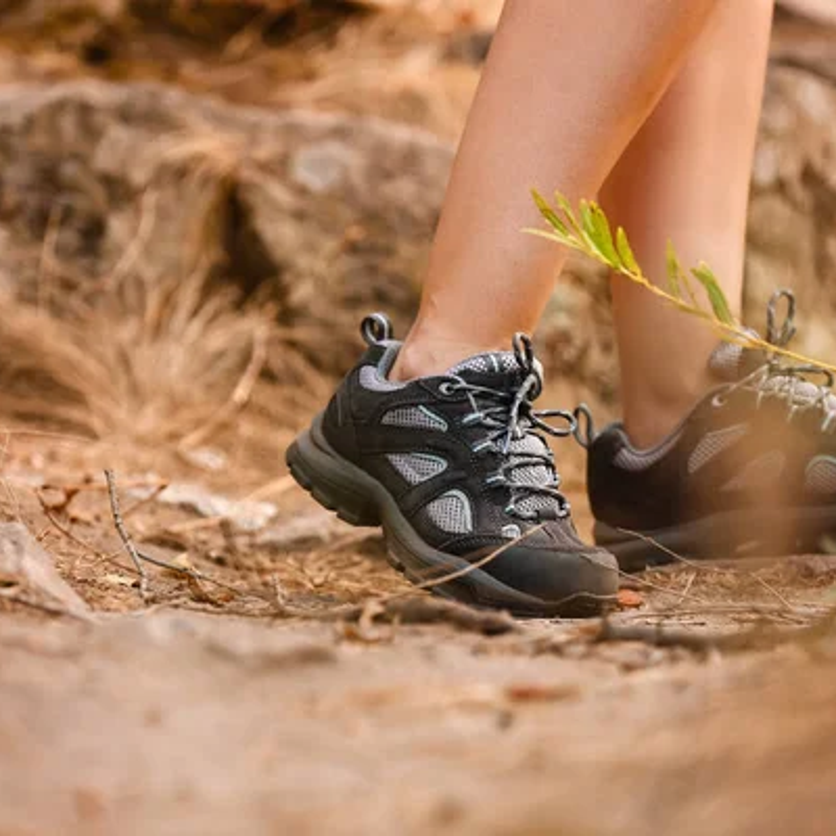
- Compute the depth of the black hiking shoe at (772, 467) in camera coordinates. Roughly is fine.
- About 1.5m.
- Which of the rock at (21, 565) and the shoe sole at (795, 521) is at the greater distance from the camera?
- The shoe sole is more distant.
- Is the twig at (406, 613) more than 0.03m wide, edge to edge? Reply YES or NO.
- NO.
